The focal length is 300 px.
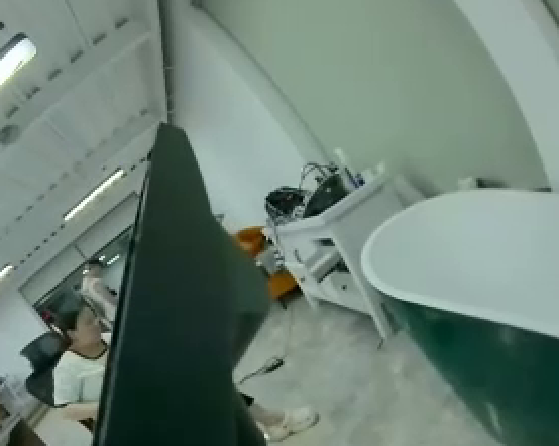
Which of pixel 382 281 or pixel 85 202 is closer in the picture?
pixel 382 281

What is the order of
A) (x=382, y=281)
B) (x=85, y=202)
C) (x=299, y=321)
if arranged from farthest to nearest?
(x=85, y=202), (x=299, y=321), (x=382, y=281)

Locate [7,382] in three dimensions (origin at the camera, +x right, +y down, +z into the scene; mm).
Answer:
(-4024, 2263, 2887)

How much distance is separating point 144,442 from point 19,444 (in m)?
3.009

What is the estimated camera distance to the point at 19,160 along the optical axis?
248.4 cm

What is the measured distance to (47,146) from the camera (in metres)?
2.765

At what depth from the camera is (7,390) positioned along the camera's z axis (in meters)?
2.845

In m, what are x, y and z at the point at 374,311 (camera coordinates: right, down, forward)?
(0.534, 0.450, 1.728)

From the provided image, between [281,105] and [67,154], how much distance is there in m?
2.627

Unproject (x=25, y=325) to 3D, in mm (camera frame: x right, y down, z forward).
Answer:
(-3738, 1366, 3298)

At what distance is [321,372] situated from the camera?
5.674 ft

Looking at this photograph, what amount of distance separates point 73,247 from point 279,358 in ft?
11.775

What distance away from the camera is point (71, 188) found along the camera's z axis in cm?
372.4

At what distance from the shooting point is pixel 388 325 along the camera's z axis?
1.746 meters

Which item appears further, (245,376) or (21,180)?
(21,180)

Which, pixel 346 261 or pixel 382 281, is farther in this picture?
pixel 346 261

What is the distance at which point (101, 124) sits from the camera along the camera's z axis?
3403mm

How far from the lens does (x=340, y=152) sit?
178.6 cm

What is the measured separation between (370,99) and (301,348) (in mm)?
1566

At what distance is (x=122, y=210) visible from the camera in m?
4.227

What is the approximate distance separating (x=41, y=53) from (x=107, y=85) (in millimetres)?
1102

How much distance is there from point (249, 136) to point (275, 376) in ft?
6.741

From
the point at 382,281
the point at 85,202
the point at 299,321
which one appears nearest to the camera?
the point at 382,281
